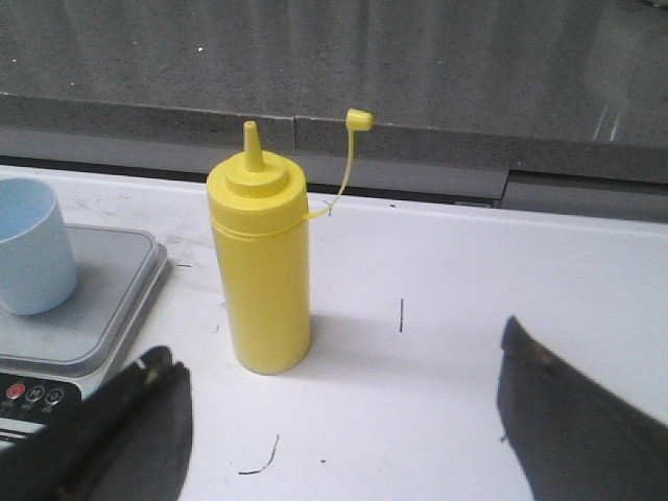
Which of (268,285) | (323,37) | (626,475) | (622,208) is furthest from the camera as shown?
(323,37)

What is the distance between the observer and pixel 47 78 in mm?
567

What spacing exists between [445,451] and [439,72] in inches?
16.61

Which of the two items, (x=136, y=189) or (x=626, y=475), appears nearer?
(x=626, y=475)

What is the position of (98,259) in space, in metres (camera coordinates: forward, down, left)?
(0.436, 0.017, 0.196)

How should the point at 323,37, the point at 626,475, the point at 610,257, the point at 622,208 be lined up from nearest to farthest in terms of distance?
the point at 626,475 → the point at 610,257 → the point at 622,208 → the point at 323,37

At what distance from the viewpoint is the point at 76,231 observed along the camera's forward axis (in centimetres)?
46.4

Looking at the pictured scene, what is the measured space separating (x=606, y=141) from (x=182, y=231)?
1.380ft

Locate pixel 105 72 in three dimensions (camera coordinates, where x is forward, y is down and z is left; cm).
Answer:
(58.4, -18.7, 25.3)

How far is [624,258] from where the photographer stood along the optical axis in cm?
50.6

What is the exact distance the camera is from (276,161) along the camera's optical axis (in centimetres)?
31.5

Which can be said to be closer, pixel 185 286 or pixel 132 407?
pixel 132 407

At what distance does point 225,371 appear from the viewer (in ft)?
1.31

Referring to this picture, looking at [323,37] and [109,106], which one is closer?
[109,106]

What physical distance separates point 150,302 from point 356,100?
11.33 inches

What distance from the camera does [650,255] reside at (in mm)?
511

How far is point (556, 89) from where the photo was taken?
22.53 inches

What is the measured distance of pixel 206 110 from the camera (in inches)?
20.56

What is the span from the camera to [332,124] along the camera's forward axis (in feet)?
1.68

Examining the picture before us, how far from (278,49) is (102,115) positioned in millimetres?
228

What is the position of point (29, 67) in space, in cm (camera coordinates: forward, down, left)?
(58.9, -19.5, 34.2)

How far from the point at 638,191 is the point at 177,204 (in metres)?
0.48

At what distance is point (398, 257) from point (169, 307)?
217 mm
